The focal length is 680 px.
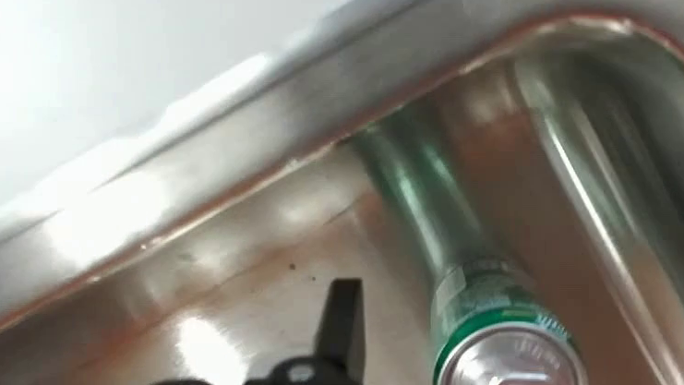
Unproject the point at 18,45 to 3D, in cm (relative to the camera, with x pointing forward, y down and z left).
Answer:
(23.8, -4.7, 10.5)

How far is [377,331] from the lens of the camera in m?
0.297

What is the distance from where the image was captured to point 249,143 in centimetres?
20.7

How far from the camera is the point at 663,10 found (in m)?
0.207

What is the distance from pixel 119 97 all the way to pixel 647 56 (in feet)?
0.565

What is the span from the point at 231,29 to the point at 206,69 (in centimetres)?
1.5

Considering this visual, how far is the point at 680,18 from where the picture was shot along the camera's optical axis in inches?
8.12

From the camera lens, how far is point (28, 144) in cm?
24.2

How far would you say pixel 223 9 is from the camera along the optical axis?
0.228m

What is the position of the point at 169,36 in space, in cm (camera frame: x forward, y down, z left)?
(23.1, -5.0, 5.5)

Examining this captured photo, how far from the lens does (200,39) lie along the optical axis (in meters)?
0.230

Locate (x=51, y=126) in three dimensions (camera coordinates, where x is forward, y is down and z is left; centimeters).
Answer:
(24.0, -2.1, 9.6)

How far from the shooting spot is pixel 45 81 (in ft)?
0.782

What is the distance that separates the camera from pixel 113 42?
9.19 inches
